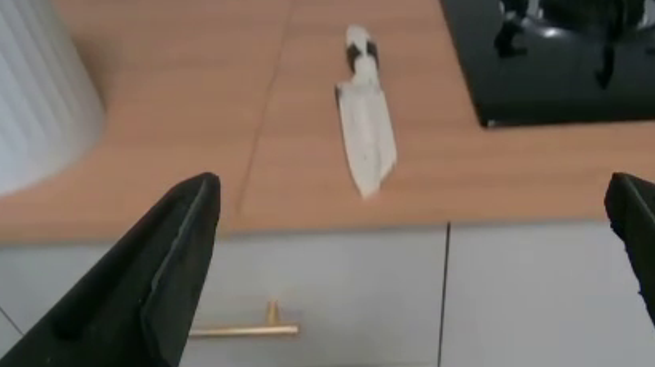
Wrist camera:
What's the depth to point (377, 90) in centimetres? 46.1 cm.
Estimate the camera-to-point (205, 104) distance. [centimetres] 49.8 cm.
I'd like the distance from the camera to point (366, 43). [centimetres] 51.1 cm.
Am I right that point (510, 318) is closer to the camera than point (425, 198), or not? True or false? False.
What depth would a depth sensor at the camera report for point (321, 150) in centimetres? 42.6 cm.
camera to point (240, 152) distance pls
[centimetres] 43.6 cm.
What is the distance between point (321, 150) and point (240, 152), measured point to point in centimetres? 6.7 cm.
